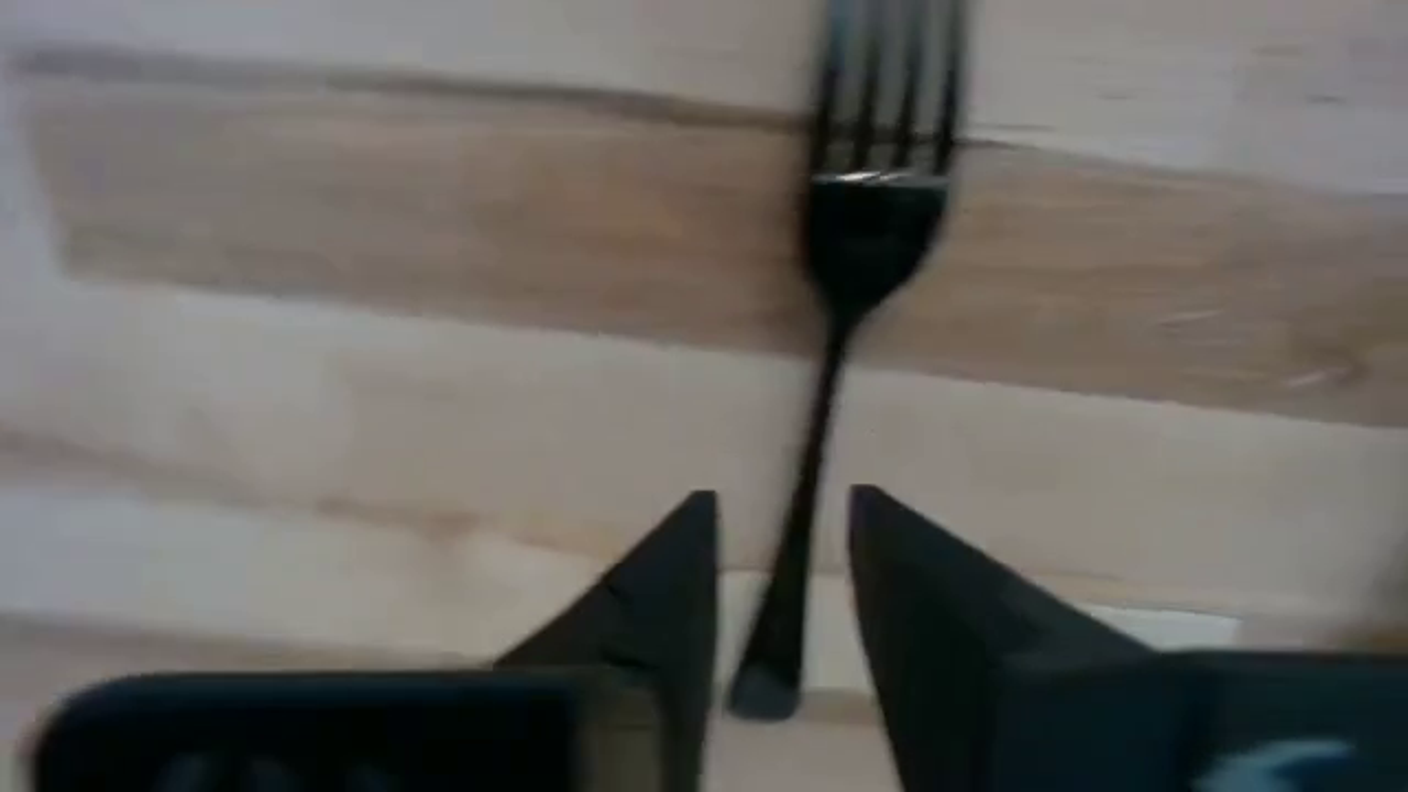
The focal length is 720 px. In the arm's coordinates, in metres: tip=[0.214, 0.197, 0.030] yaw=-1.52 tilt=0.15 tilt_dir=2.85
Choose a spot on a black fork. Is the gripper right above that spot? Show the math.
Black fork: at (848, 289)
Spot straight below the gripper: (780, 393)
Gap right in the picture ≈ 0.011 m
Gap up in the picture ≈ 0.023 m
Picture right, in the arm's axes = (cos(yaw), sin(yaw)) = (cos(-1.52), sin(-1.52)) = (0.051, -0.999)
Picture up, in the arm's axes = (-sin(yaw), cos(yaw)) = (0.999, 0.051)
Move = gap right · picture right + gap up · picture up = 0.011 · (0.051, -0.999) + 0.023 · (0.999, 0.051) = (0.024, -0.010) m
New position = tip + move = (0.214, 0.197) + (0.024, -0.010) = (0.238, 0.187) m
Length of the move = √(0.024² + (-0.010)²) = 0.026 m
Lined up (within 0.02 m)? 0.026 ≥ 0.02, so no
